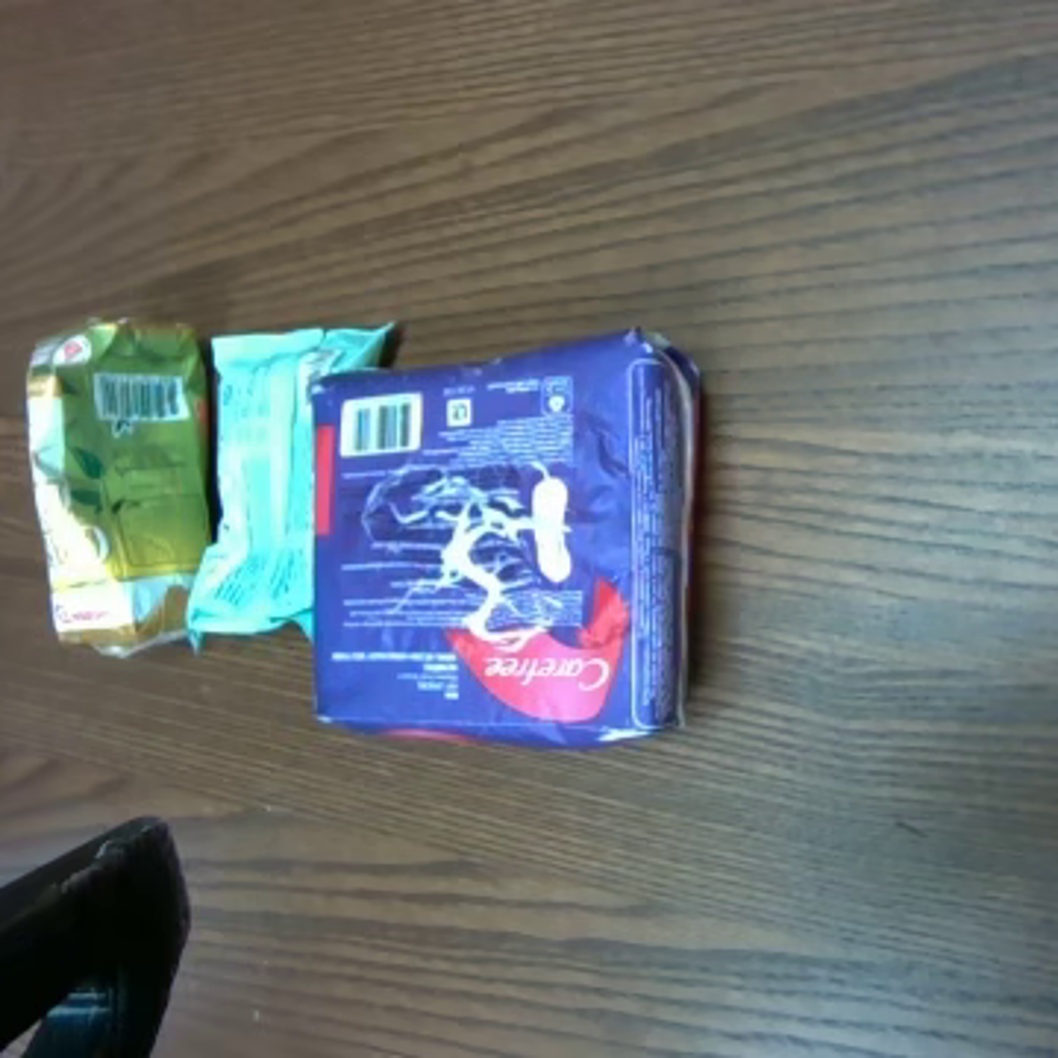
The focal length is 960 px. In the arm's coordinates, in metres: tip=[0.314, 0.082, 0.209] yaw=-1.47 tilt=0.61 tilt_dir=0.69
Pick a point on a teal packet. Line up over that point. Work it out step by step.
Teal packet: pixel (251, 592)
Spot straight below the gripper: (893, 681)
Error right in the image ≈ -0.235 m
Error up in the image ≈ 0.025 m
Image right, in the arm's axes = (cos(yaw), sin(yaw)) = (cos(-1.47), sin(-1.47)) = (0.101, -0.995)
Image up, in the arm's axes = (-sin(yaw), cos(yaw)) = (0.995, 0.101)
Move = error right × image right + error up × image up = -0.235 × (0.101, -0.995) + 0.025 × (0.995, 0.101) = (0.001, 0.236) m
Target = tip + move = (0.314, 0.082) + (0.001, 0.236) = (0.315, 0.318) m
Length of the move = √(0.001² + 0.236²) = 0.236 m
Lined up before moving (within 0.02 m)? 0.236 ≥ 0.02, so no
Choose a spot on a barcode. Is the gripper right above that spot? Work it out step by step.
Barcode: pixel (139, 398)
Spot straight below the gripper: (893, 681)
Error right in the image ≈ -0.262 m
Error up in the image ≈ 0.096 m
Image right, in the arm's axes = (cos(yaw), sin(yaw)) = (cos(-1.47), sin(-1.47)) = (0.101, -0.995)
Image up, in the arm's axes = (-sin(yaw), cos(yaw)) = (0.995, 0.101)
Move = error right × image right + error up × image up = -0.262 × (0.101, -0.995) + 0.096 × (0.995, 0.101) = (0.069, 0.270) m
Target = tip + move = (0.314, 0.082) + (0.069, 0.270) = (0.383, 0.352) m
Length of the move = √(0.069² + 0.270²) = 0.279 m
Lined up (within 0.02 m)? 0.279 ≥ 0.02, so no
